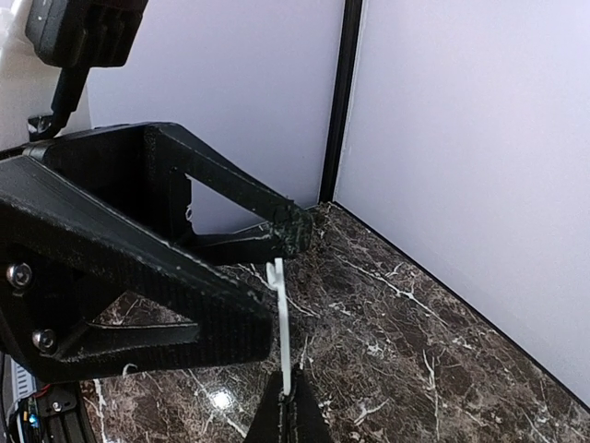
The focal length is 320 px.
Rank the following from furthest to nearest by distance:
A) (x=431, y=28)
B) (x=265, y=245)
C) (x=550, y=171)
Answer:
(x=431, y=28)
(x=550, y=171)
(x=265, y=245)

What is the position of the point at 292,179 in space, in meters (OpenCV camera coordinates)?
(0.016, -0.112, 0.822)

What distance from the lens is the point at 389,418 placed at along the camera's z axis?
39.3 cm

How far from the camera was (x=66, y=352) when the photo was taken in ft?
0.23

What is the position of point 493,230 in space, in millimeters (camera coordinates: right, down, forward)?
(405, 16, 527)

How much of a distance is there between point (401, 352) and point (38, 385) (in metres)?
0.61

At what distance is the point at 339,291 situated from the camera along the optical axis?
604 millimetres

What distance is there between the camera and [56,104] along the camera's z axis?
0.267ft

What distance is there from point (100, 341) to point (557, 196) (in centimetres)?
61.6

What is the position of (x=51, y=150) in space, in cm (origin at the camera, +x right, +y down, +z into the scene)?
(-7.1, -2.2, 7.6)

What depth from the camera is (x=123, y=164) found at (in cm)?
11.2

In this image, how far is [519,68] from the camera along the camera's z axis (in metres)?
0.39

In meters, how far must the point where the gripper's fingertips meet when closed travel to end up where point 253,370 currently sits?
0.40

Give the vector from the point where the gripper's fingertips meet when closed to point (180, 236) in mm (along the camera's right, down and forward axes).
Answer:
(-47, -46, 41)

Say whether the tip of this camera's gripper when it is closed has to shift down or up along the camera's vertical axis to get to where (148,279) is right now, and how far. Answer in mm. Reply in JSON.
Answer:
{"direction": "up", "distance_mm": 41}

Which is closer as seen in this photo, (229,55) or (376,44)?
(229,55)

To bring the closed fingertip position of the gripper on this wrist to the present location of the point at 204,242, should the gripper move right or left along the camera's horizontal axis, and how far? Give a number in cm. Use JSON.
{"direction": "left", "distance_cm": 3.5}

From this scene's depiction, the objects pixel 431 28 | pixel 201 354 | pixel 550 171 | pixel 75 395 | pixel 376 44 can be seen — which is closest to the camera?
pixel 201 354

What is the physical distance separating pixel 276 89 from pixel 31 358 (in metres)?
0.67

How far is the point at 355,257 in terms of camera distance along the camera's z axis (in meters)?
0.69

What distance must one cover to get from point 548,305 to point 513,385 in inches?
6.51

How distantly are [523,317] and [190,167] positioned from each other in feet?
2.23

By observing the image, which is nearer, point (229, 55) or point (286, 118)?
point (229, 55)

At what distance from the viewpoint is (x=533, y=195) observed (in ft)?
1.45

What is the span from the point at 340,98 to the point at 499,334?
0.66 metres

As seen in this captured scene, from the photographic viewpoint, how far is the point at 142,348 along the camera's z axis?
0.07m

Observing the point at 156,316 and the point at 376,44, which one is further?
the point at 376,44
